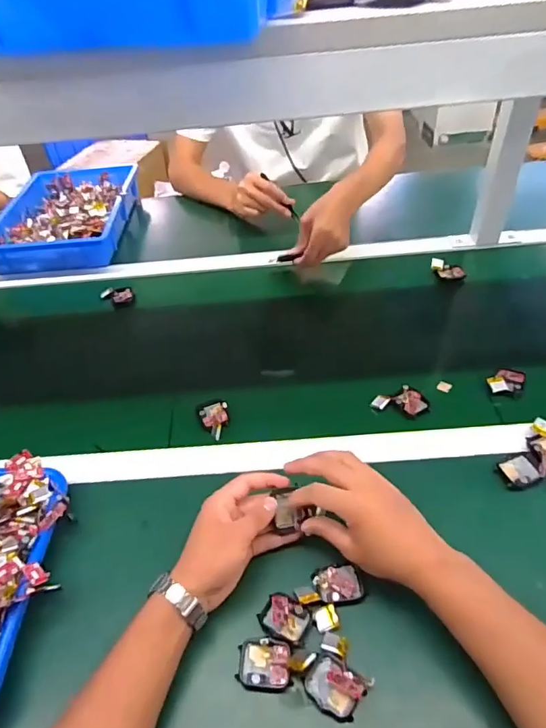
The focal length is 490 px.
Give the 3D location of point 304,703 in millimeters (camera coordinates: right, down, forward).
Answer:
(26, 280, 395)

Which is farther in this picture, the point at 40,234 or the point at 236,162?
the point at 236,162

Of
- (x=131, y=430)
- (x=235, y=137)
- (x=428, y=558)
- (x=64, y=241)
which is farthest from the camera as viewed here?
(x=235, y=137)

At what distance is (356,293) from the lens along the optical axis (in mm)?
841

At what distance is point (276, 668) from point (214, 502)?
15.0 centimetres

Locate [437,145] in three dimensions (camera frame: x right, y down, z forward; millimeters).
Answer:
(836, -1116, 2558)

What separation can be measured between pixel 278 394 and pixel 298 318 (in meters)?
0.268

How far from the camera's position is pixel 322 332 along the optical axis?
2.869 ft

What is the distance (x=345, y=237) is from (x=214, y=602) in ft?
1.872

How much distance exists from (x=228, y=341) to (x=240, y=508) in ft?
1.434

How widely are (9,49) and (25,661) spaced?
487mm

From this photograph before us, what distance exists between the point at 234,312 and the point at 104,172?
1.663 feet

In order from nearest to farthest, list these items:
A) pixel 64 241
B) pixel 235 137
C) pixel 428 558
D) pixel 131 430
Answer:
pixel 428 558 → pixel 131 430 → pixel 64 241 → pixel 235 137

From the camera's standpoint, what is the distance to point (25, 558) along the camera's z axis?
463 millimetres

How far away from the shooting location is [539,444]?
0.548 m

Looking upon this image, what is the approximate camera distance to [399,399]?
61.3cm

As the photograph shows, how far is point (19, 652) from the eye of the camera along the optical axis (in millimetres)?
430

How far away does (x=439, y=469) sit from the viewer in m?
0.557

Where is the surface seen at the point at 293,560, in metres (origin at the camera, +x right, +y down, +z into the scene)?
(0.020, 0.193, 0.474)

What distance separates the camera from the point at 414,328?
844 millimetres

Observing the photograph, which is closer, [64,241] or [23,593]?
[23,593]

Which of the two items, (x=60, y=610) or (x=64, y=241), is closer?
(x=60, y=610)

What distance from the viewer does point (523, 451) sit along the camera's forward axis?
1.786ft
